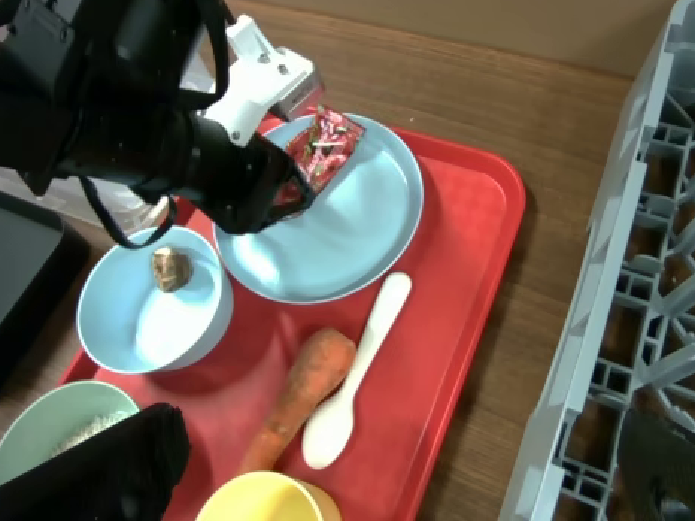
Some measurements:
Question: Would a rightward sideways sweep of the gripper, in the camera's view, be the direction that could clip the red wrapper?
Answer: no

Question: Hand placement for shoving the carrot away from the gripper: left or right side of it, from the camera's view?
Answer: right

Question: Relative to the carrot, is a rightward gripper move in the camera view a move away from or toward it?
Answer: away from

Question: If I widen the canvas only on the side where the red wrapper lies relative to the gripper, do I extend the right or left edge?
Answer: left

